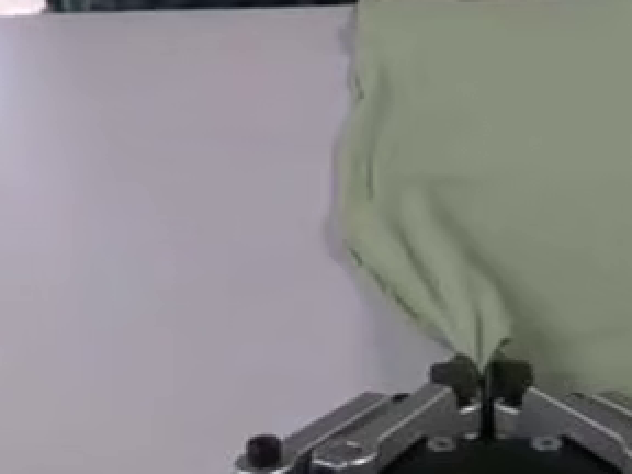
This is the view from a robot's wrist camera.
- what is distance between the spot at 277,350 and the spot at 119,266
In inches, please. Return JSON.
- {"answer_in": 3.3}
- Let me check the distance from the spot at 196,420 to the spot at 444,244. In inches, please. Return JSON.
- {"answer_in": 4.3}
- how far away is the spot at 196,420 from the camera in this shot
In inches, please. Return JSON.
- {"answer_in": 9.3}
- distance camera the spot at 277,350
In inches, please. Return JSON.
- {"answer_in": 10.2}
